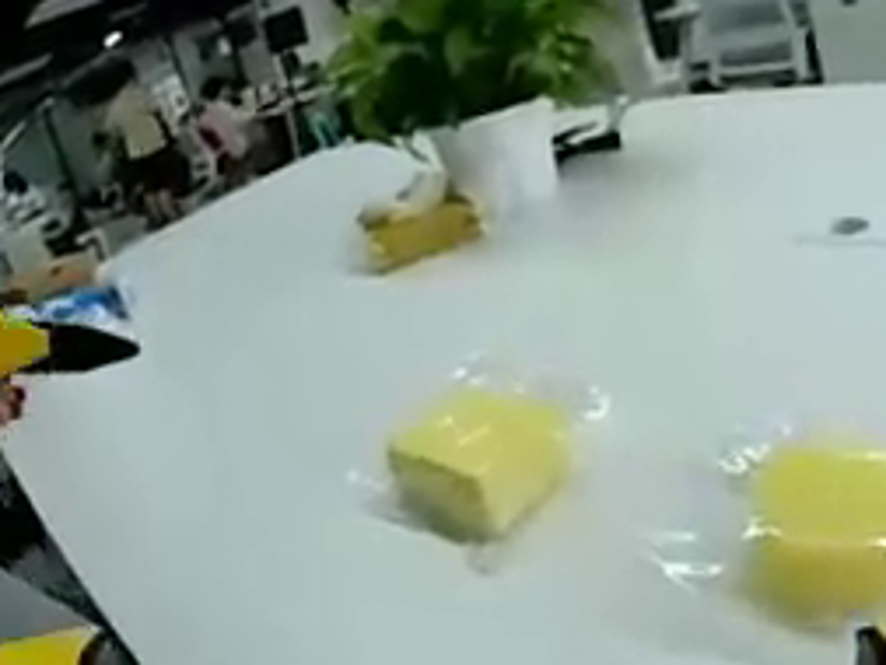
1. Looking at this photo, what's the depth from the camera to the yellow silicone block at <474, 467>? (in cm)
The yellow silicone block at <474, 467> sits about 37.8cm away.
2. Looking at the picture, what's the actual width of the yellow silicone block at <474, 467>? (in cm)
I'd put it at 9.3cm.
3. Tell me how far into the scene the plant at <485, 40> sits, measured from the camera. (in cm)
Roughly 80.5cm from the viewpoint.
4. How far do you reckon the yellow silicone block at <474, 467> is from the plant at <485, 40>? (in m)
Around 0.583m, point to point.
